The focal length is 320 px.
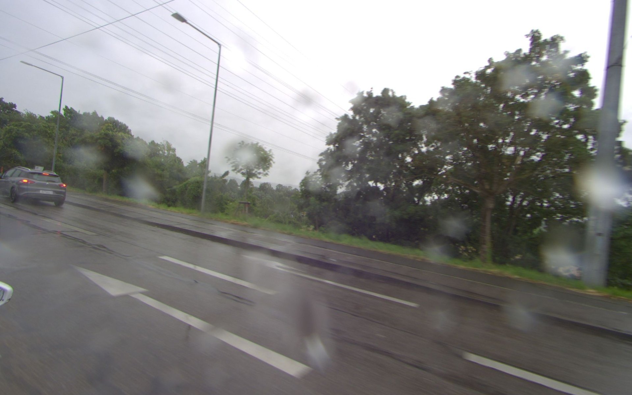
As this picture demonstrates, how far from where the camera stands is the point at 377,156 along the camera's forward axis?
17.5 m

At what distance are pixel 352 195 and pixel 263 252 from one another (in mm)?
10781

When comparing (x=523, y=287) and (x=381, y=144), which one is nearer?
(x=523, y=287)

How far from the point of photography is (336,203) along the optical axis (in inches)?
793

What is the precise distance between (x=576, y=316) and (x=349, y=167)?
16118 millimetres

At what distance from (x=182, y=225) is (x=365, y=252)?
705 cm

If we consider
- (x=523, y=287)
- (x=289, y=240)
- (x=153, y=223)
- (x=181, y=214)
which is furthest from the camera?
(x=181, y=214)

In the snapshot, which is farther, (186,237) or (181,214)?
(181,214)

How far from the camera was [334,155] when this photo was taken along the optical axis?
17.5 meters

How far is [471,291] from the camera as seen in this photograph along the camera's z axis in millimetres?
7251

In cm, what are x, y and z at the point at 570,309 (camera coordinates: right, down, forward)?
(511, 200, 655)

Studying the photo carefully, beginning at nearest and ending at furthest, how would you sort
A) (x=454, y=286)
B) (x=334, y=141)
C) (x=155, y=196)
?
(x=454, y=286)
(x=334, y=141)
(x=155, y=196)

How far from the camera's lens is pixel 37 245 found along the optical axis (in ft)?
21.9

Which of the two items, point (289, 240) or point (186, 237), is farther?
point (289, 240)

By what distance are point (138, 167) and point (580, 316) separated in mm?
24503

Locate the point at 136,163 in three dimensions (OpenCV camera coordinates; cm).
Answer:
(-1275, -290, 2288)

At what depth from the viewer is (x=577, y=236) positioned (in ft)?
36.1

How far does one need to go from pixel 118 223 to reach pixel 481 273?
12178 millimetres

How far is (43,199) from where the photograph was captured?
40.8ft

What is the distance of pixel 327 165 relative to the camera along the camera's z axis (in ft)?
62.3

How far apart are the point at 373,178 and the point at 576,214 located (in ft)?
26.6

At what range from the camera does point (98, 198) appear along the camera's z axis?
20439 millimetres

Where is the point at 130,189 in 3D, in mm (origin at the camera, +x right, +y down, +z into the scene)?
(-13715, -1179, 23830)
